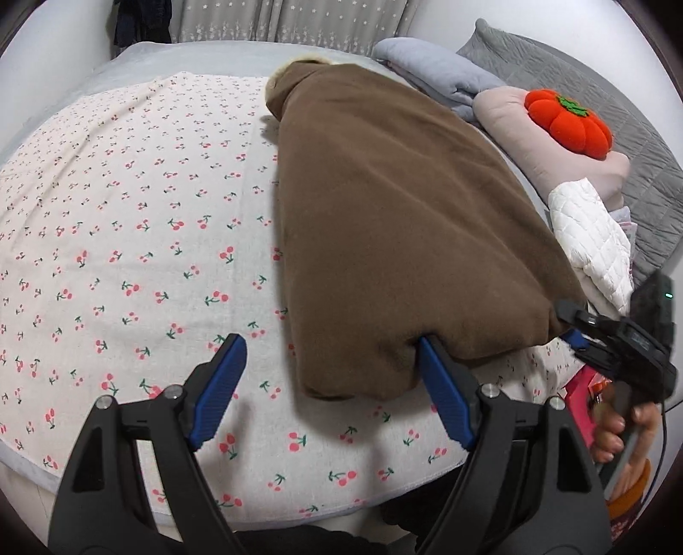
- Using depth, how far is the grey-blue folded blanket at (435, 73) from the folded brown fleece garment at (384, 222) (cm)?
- 100.9 centimetres
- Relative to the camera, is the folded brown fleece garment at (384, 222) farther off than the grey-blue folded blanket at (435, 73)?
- no
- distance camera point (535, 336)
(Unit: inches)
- 5.9 inches
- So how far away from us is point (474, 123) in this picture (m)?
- 0.769 metres
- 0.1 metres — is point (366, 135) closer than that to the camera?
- no
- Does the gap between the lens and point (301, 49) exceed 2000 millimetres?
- no
